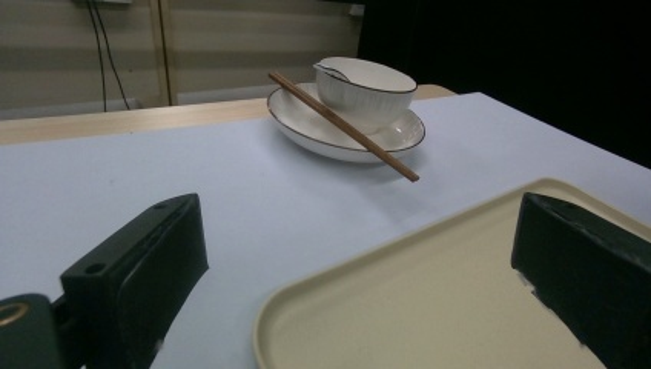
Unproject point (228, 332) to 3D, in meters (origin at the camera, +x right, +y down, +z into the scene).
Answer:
(-0.054, 0.081, 0.183)

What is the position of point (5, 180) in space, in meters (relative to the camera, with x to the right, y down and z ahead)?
(-0.241, -0.003, 0.249)

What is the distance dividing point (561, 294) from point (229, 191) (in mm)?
248

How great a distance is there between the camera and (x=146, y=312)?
0.213 ft

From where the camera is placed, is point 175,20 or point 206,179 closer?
point 206,179

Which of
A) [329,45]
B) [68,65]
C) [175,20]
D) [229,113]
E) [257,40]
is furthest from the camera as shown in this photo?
[329,45]

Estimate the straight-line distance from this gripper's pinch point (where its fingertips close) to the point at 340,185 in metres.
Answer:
0.203

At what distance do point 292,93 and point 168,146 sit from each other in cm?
14.9

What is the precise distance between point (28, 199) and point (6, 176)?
0.123 ft

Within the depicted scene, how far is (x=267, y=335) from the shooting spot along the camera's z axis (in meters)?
0.179

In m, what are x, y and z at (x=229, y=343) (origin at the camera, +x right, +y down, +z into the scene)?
(-0.052, 0.085, 0.178)

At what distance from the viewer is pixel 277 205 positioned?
0.278 metres

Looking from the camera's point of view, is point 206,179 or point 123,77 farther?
point 123,77

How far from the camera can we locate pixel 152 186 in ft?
0.890

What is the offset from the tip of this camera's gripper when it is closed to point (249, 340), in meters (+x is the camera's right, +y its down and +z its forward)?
(-0.051, 0.078, 0.068)

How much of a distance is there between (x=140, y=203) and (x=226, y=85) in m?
1.376

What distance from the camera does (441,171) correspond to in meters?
0.371

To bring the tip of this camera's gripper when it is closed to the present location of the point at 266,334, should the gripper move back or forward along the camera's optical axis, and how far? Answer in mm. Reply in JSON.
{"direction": "forward", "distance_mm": 66}

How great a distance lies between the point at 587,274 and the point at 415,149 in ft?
1.123

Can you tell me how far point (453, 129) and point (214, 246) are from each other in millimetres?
375

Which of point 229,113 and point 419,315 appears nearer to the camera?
point 419,315

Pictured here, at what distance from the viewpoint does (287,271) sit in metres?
0.225

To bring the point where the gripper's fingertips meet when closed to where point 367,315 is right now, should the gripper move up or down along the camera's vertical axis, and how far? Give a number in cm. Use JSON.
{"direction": "down", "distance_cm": 7.2}

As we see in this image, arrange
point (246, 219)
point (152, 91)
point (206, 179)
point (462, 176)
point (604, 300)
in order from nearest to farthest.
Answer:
point (604, 300)
point (246, 219)
point (206, 179)
point (462, 176)
point (152, 91)

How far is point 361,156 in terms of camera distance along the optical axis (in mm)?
320

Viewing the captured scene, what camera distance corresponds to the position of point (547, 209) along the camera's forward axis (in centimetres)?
7.9

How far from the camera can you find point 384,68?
0.419 meters
